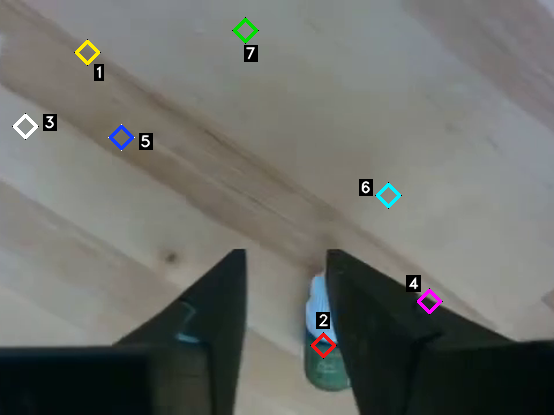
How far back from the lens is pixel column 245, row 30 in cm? ~9.7 centimeters
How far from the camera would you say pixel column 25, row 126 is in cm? ~11.0 centimeters
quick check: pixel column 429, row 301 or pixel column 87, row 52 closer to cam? pixel column 429, row 301
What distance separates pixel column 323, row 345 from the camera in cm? ~12.1 centimeters
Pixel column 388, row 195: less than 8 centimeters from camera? no
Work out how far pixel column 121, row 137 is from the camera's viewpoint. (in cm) ~11.1 centimeters
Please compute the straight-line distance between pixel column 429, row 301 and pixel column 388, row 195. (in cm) ~4.7 centimeters
